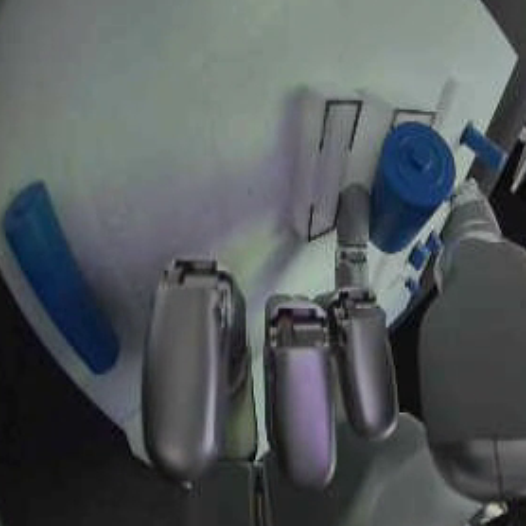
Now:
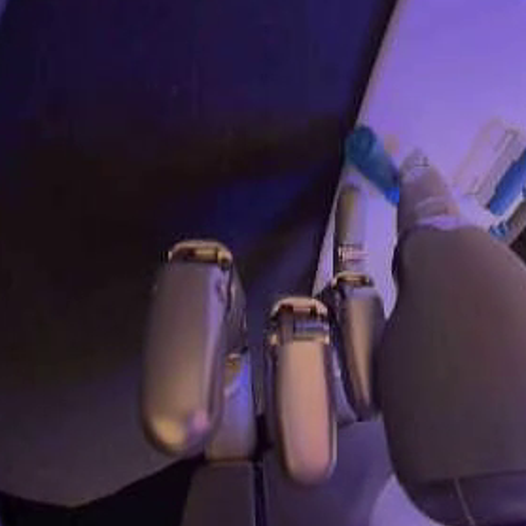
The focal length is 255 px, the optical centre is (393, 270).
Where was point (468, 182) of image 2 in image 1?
[302, 220]
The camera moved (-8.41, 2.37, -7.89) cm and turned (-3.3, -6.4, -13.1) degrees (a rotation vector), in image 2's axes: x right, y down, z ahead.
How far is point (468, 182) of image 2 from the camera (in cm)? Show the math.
Same point in image 1: (302, 220)
Lens distortion: too large to triangulate
Estimated depth ≈ 19.6 cm
